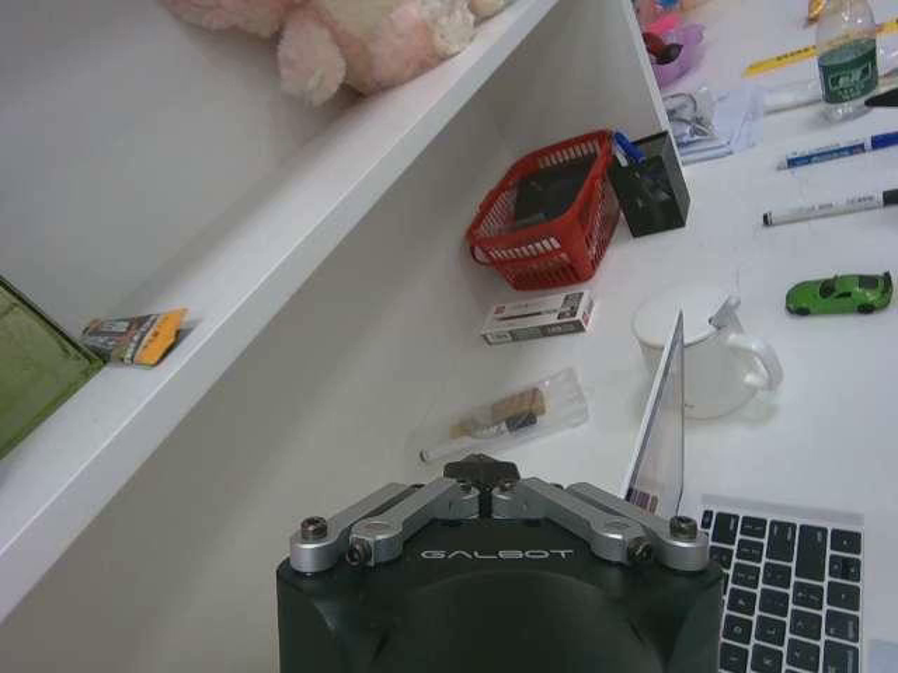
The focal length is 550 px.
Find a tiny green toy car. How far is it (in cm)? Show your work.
Position in the image: (836, 292)
Edge pixels: (837, 276), (840, 315)
Size in pixels = sqrt((840 - 837)^2 + (315 - 276)^2) = 39 px
Actual size ≈ 3.6 cm
Depth = focal length * actual size / size in pixels = 550 * 3.6 / 39 = 50.8 cm
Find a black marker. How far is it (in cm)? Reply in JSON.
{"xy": [828, 209], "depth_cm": 60.7}
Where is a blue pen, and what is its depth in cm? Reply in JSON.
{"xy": [839, 146], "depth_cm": 67.4}
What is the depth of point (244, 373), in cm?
53.2
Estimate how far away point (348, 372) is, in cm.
63.0
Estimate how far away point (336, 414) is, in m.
0.611
